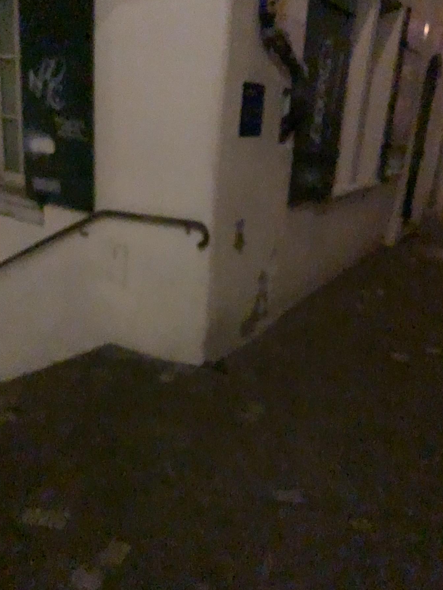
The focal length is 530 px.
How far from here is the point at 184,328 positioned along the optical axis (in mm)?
3121

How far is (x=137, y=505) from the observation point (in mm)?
2040

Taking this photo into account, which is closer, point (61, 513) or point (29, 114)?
point (61, 513)

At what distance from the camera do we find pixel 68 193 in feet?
11.0

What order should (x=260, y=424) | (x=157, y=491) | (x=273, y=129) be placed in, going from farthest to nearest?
(x=273, y=129), (x=260, y=424), (x=157, y=491)

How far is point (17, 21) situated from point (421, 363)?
3.41 m

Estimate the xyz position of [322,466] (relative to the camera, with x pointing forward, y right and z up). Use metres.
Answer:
(2.35, 0.44, -0.75)

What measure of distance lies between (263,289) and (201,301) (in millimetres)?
693

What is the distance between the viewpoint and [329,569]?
179 centimetres

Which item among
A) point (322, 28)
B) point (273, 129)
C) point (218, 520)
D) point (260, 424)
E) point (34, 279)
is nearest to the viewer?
point (218, 520)

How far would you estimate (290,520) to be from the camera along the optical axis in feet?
6.57

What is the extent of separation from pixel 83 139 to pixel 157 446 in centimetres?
187

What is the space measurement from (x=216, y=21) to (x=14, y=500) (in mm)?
2308

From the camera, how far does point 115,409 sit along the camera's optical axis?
272 cm

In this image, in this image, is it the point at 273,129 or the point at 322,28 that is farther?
the point at 322,28

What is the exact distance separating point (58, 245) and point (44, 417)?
1379 millimetres

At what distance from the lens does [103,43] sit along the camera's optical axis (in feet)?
9.74

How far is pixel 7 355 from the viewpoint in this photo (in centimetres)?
422

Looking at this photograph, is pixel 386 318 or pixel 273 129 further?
pixel 386 318

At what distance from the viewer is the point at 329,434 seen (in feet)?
8.53

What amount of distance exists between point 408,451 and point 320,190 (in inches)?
82.3

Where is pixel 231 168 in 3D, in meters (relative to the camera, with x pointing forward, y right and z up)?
(2.90, 0.05, 0.69)

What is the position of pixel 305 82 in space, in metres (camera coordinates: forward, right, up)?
(3.43, 0.54, 1.38)
